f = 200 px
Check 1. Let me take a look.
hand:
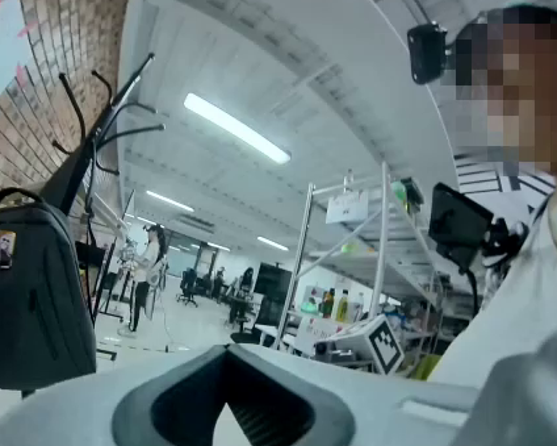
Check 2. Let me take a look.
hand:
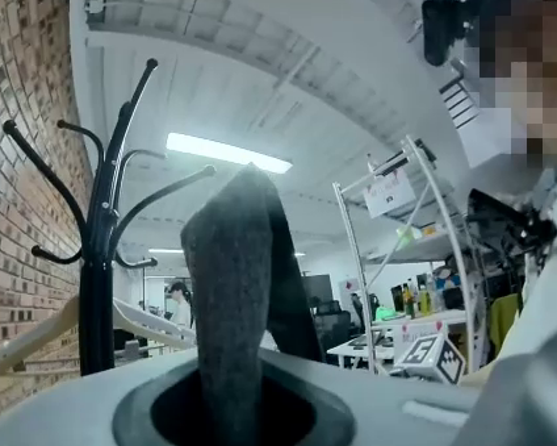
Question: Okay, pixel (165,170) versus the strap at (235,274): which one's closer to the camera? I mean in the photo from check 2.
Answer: The closer one is the strap at (235,274).

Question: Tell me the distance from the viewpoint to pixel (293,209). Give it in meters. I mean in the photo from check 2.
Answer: Around 3.98 m.

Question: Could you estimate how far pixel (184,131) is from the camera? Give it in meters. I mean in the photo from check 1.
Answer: About 2.46 m from the camera.

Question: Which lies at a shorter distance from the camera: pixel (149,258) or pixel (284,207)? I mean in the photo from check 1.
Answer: Closer: pixel (149,258)

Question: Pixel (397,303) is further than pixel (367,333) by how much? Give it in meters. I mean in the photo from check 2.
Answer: The gap is 0.21 m.

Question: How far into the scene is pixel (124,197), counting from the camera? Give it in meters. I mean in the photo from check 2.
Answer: The camera is 2.40 m from pixel (124,197).

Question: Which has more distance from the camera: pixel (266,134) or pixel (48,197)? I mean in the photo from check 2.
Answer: It's pixel (266,134).

